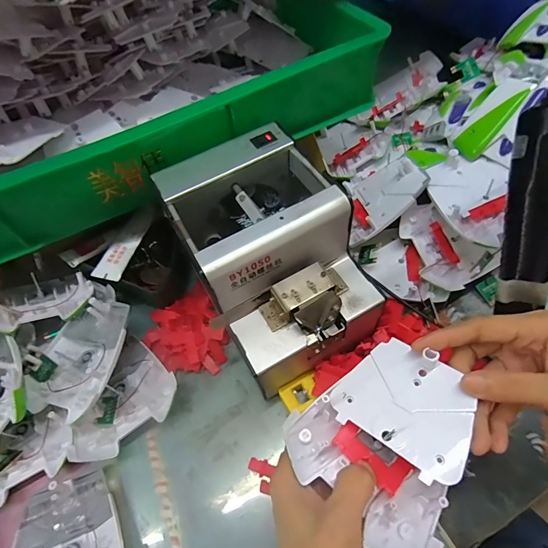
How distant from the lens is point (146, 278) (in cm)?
38.4

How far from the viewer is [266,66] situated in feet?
1.402

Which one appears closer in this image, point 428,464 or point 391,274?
point 428,464

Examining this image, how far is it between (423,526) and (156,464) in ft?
0.720

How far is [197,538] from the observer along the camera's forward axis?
28.7cm

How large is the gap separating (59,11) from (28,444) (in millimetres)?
413

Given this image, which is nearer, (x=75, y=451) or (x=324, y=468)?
(x=324, y=468)

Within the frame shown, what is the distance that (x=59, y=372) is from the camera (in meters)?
0.333

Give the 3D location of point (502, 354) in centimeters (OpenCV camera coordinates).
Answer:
(15.1, 5.3, 23.8)

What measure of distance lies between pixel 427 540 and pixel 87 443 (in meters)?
0.271

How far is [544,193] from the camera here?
26.5cm

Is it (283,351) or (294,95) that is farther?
(294,95)

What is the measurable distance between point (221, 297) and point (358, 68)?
0.880 feet

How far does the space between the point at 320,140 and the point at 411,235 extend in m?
0.210

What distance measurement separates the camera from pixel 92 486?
0.303m

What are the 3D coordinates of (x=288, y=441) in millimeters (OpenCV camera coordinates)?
(9, 104, 225)

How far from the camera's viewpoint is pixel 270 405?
338mm

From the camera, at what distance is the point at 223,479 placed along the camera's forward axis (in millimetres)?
309

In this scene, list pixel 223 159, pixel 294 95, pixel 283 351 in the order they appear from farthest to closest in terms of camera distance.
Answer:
pixel 294 95, pixel 223 159, pixel 283 351

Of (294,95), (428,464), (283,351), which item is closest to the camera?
(428,464)

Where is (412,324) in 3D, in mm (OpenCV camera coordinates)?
(132, 48, 344)

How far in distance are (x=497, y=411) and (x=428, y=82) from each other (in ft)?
1.566

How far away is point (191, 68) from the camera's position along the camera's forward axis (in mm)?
401
